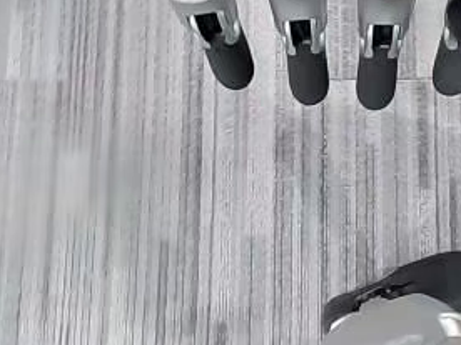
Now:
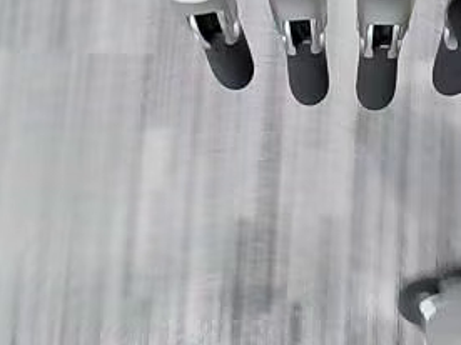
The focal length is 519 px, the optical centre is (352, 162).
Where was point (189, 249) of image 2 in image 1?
[109, 272]
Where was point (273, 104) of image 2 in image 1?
[195, 124]
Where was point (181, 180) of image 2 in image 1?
[101, 203]
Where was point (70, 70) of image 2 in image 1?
out of view
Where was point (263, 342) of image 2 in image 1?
out of view
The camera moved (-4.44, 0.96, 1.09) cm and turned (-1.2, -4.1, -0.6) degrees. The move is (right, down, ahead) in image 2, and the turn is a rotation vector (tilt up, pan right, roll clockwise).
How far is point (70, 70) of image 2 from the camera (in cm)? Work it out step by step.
In image 1: out of view, so can't triangulate
Depth by eye ≈ 62.9 cm
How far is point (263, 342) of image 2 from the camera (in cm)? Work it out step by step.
In image 1: out of view, so can't triangulate
Depth by eye ≈ 58.8 cm
